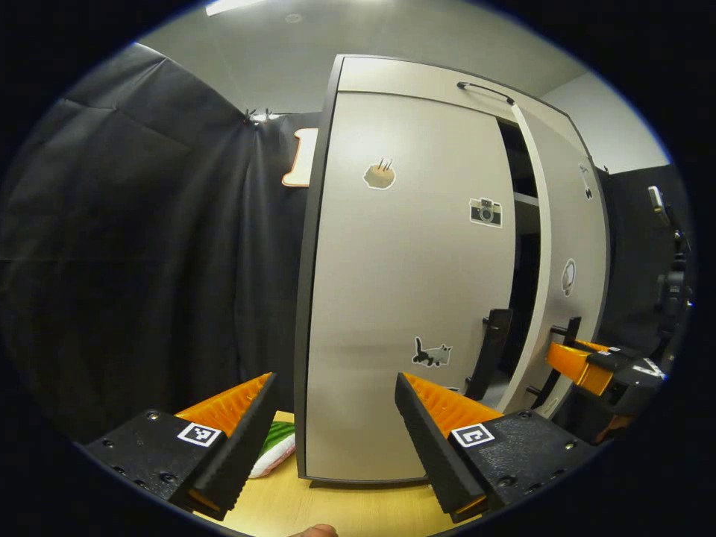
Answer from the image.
Depth reading at pixel (x=451, y=124)? Roughly is fine.
Roughly 10 inches from the viewpoint.
Depth reading at pixel (x=277, y=170)? Roughly is fine.
Roughly 35 inches from the viewpoint.
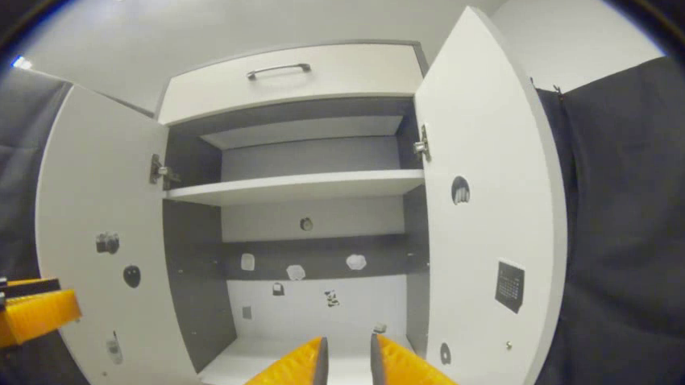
Depth reading at pixel (x=400, y=326)? Roughly is fine.
Roughly 24 inches from the viewpoint.
Depth reading at pixel (x=459, y=242)? Roughly is fine.
Roughly 11 inches from the viewpoint.
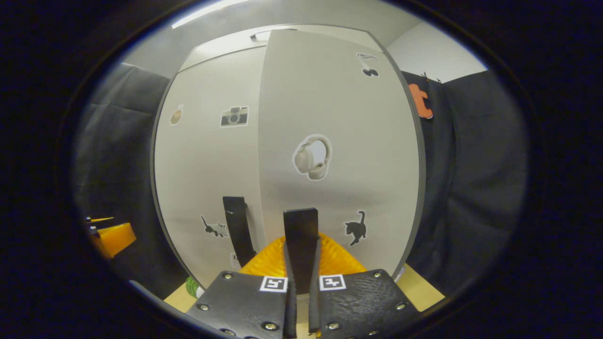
Depth reading at pixel (x=182, y=134)? Roughly is fine.
Roughly 7 inches from the viewpoint.
Depth reading at pixel (x=305, y=123)? Roughly is fine.
Roughly 8 inches from the viewpoint.
